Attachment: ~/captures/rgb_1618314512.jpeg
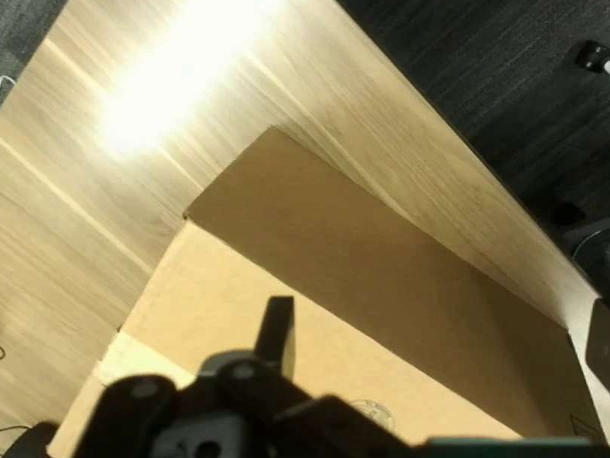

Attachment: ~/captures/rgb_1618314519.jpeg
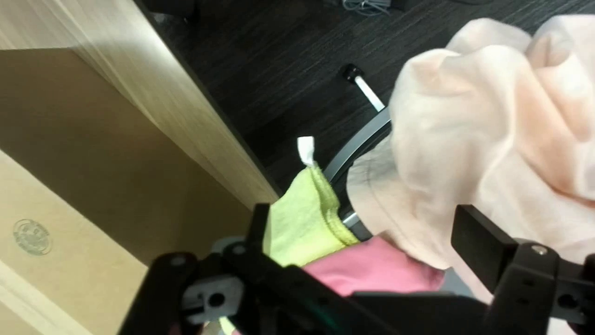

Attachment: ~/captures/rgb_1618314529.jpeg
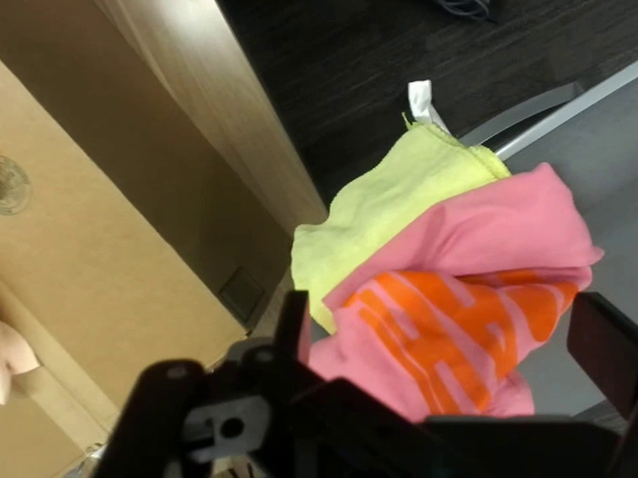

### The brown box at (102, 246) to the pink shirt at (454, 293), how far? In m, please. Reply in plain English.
Straight-line distance, the brown box at (102, 246) to the pink shirt at (454, 293): 0.313 metres.

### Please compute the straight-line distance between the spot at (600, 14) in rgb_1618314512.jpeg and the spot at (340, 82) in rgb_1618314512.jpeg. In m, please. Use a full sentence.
The vector from the spot at (600, 14) in rgb_1618314512.jpeg to the spot at (340, 82) in rgb_1618314512.jpeg has a length of 0.857 metres.

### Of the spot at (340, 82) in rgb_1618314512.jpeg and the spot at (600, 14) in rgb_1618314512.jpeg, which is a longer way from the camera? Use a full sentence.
Looking at the spot at (340, 82) in rgb_1618314512.jpeg and the spot at (600, 14) in rgb_1618314512.jpeg, the one further back is the spot at (600, 14) in rgb_1618314512.jpeg.

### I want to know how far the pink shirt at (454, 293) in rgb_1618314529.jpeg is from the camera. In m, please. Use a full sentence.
The range from the camera to the pink shirt at (454, 293) in rgb_1618314529.jpeg is 0.252 metres.

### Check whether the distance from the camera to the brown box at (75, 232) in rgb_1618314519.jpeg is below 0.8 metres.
yes

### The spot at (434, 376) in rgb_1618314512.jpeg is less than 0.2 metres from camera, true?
no

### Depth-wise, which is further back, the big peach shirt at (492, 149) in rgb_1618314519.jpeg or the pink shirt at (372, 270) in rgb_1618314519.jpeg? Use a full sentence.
Ranking the big peach shirt at (492, 149) in rgb_1618314519.jpeg and the pink shirt at (372, 270) in rgb_1618314519.jpeg by depth, the farther comes out as the pink shirt.

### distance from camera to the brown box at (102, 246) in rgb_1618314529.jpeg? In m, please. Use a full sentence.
The depth at the brown box at (102, 246) in rgb_1618314529.jpeg is 0.431 metres.

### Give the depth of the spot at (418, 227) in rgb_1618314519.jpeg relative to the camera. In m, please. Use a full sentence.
Along the camera's viewing axis, the spot at (418, 227) in rgb_1618314519.jpeg is 0.242 metres out.

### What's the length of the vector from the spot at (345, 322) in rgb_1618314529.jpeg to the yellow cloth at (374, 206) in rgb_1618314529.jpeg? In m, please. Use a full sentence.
The estimated distance from the yellow cloth at (374, 206) in rgb_1618314529.jpeg to the spot at (345, 322) in rgb_1618314529.jpeg is 0.091 metres.

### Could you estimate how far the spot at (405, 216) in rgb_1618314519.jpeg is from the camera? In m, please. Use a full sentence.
The estimated depth of the spot at (405, 216) in rgb_1618314519.jpeg from the camera is 0.247 metres.

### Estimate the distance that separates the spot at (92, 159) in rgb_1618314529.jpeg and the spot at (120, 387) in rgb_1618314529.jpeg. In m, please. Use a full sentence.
The segment joining the spot at (92, 159) in rgb_1618314529.jpeg and the spot at (120, 387) in rgb_1618314529.jpeg has a length of 0.212 metres.

